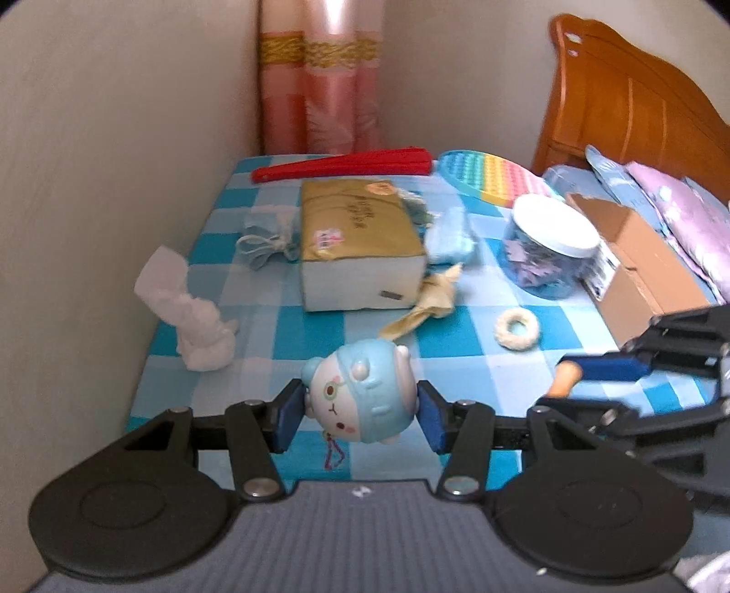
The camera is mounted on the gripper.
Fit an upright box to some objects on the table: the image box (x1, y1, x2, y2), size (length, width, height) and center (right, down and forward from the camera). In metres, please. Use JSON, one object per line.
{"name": "crumpled white tissue", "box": [134, 245, 239, 371], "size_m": [0.064, 0.041, 0.078], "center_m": [-0.122, 0.016, 0.215]}

